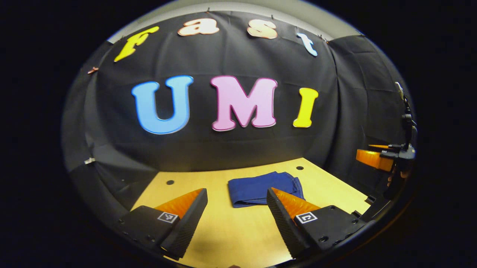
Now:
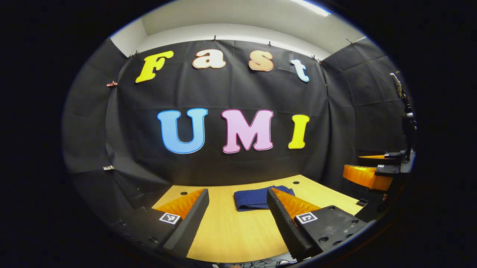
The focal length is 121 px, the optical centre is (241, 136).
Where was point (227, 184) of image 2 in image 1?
[220, 169]
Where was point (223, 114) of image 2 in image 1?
[213, 81]
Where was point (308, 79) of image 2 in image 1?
[316, 53]
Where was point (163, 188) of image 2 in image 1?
[148, 177]
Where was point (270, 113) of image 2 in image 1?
[274, 82]
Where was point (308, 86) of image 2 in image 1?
[316, 60]
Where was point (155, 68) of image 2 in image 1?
[136, 44]
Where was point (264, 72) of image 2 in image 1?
[267, 39]
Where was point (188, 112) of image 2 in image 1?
[168, 82]
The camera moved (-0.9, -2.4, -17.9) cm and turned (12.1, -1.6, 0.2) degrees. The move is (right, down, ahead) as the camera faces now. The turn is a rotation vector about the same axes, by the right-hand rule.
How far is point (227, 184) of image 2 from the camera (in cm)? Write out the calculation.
Same point in image 1: (220, 169)
Lens distortion: too large to triangulate
Depth ~ 88.4 cm
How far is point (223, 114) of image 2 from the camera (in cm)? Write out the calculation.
Same point in image 1: (213, 81)
Lens distortion: too large to triangulate
Depth ~ 76.3 cm
